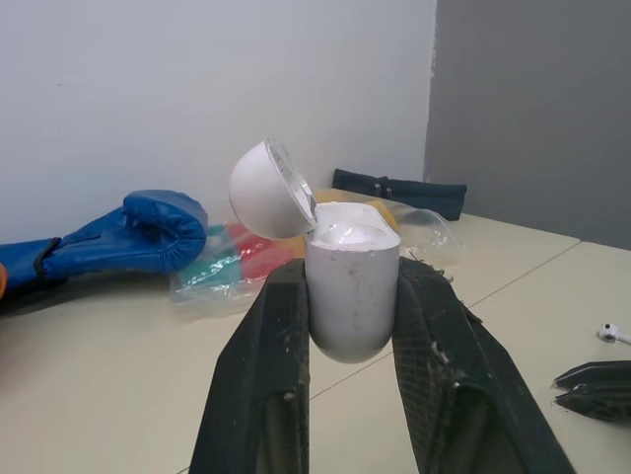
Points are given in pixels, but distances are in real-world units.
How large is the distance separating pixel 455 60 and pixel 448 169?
0.240 metres

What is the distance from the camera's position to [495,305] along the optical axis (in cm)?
41.2

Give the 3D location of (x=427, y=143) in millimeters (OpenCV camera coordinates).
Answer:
(273, -228, 941)

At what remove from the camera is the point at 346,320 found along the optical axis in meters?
0.080

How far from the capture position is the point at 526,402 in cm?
5.8

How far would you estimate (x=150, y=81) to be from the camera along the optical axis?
21.57 inches

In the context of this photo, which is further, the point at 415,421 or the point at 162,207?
the point at 162,207

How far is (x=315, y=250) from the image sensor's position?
0.080 m

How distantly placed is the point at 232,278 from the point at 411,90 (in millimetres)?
658

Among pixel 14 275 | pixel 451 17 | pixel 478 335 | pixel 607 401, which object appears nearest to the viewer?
pixel 478 335

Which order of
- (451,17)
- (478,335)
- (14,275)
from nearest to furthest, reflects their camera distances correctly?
(478,335), (14,275), (451,17)

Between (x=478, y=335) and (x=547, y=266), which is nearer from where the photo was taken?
(x=478, y=335)

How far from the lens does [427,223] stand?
1.972 feet

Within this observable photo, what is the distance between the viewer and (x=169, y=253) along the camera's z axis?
1.479ft

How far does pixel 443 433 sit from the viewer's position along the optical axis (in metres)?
0.061

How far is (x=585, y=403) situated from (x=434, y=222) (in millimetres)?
362

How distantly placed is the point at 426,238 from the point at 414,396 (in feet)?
1.722

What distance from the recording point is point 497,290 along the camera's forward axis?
448mm

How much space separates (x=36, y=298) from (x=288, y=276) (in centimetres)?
48.0

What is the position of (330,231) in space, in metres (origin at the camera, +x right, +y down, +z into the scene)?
(0.003, -0.001, 0.081)

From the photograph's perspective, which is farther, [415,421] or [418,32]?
[418,32]

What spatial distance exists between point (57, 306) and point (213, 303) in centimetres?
17.6

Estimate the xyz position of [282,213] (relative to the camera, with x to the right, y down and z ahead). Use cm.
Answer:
(-0.7, -0.5, 8.0)
